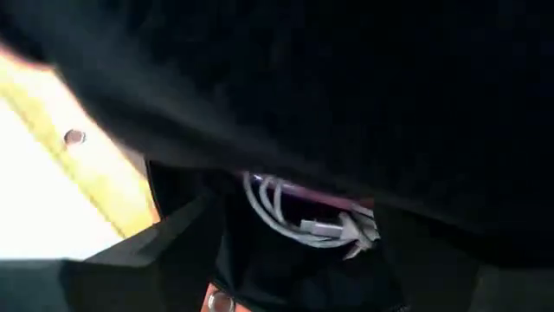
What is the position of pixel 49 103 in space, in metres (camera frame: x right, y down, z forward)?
(-0.141, -0.033, 0.173)

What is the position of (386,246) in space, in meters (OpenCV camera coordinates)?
(0.037, 0.030, 0.095)

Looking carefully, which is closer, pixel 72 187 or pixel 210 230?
pixel 210 230

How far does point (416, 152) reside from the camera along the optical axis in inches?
2.17

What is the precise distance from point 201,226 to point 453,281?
64 mm

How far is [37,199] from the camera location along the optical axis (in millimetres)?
140

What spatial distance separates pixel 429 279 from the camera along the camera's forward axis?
0.07 meters

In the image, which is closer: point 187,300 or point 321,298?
point 187,300

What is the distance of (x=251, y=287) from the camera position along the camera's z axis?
14.1cm

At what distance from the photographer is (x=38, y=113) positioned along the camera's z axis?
16.7 centimetres

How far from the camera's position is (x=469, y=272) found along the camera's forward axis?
0.198 ft

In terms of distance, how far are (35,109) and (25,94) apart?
0.049 ft

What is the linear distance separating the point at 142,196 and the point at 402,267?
13.4 centimetres

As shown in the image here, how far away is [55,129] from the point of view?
0.538 ft

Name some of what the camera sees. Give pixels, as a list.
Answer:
- coiled white cable (322, 230)

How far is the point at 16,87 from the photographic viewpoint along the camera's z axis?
0.17 m

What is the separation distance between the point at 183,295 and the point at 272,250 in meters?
0.09
